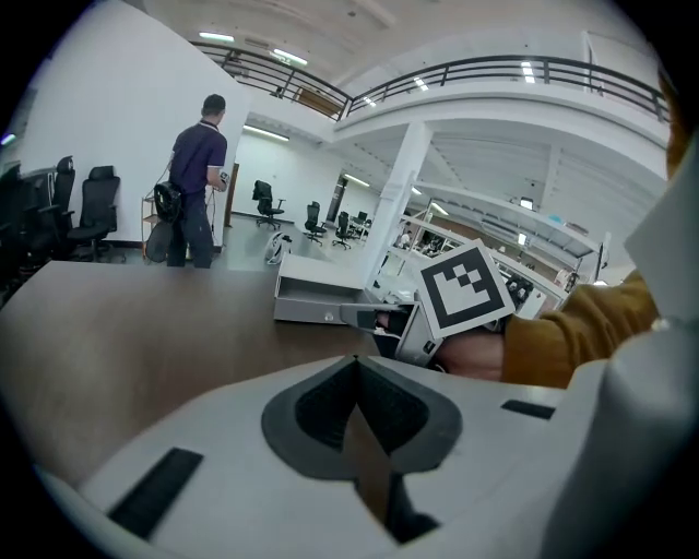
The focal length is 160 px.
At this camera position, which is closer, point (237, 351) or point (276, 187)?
point (237, 351)

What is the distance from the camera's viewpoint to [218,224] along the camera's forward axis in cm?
177.6

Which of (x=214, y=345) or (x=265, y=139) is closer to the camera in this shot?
(x=214, y=345)

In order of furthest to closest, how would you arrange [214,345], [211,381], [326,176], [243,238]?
[326,176] → [243,238] → [214,345] → [211,381]

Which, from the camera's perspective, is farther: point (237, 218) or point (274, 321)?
point (237, 218)

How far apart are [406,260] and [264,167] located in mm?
4315

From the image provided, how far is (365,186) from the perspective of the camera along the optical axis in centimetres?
532.2

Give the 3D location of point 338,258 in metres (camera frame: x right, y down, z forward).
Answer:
(-0.319, -0.410, 3.997)

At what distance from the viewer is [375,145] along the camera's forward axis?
3242mm

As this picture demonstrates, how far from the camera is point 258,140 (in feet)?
10.279

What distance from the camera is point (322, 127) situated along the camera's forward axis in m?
2.875

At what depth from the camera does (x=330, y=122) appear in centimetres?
289.4

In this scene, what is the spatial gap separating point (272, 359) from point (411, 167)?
7.305 feet

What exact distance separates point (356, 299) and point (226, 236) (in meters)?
3.049

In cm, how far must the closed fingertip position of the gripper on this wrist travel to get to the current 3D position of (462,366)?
9.2

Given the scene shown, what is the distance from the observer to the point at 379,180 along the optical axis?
16.513 feet

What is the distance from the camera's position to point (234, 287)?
0.392 metres

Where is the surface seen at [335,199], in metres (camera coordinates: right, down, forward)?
(-0.540, -2.695, 5.531)

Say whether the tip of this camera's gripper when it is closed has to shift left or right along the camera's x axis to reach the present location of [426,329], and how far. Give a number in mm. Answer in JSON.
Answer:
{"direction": "right", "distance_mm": 55}

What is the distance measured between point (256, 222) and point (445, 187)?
4283 millimetres

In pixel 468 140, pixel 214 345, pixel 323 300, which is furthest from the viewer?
pixel 468 140

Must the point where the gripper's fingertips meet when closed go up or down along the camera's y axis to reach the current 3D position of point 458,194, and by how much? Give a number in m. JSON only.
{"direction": "up", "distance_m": 0.853}

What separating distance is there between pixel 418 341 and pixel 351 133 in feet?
12.168

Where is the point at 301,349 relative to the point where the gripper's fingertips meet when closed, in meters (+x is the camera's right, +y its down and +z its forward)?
(-0.106, 0.096, 0.194)

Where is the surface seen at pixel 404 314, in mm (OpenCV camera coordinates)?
(52, 39, 152)

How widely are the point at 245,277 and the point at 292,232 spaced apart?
4.123 metres

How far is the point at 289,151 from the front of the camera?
3.712 m
